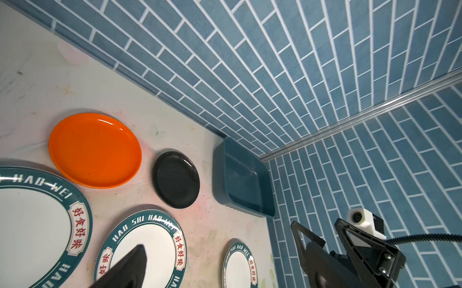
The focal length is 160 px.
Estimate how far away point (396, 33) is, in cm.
42.6
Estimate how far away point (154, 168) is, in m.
0.402
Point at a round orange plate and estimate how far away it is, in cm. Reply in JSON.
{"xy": [95, 149], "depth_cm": 32.4}
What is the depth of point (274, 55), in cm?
44.9
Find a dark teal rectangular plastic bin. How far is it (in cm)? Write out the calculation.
Pixel: (242, 179)
Endpoints: (243, 146), (243, 212)
Span in pixels = 212 − 146 = 66 px
Physical span ≈ 26.9 cm
Distance = focal length × physical span ÷ span in pixels = 160 × 26.9 ÷ 66 = 65.2 cm
